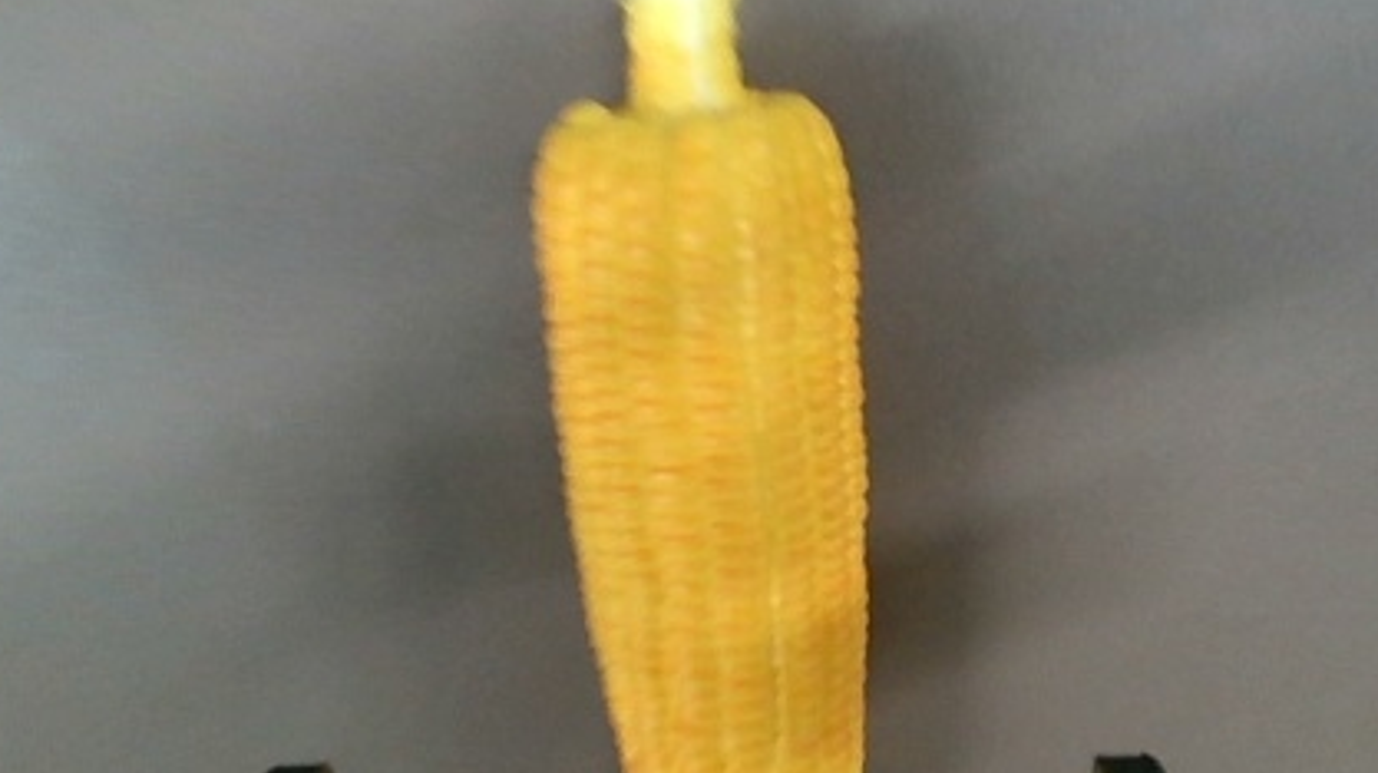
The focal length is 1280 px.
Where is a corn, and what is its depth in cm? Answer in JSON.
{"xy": [698, 206], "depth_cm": 19.5}
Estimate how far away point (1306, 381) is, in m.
0.236
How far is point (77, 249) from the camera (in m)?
0.237
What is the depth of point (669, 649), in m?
0.214
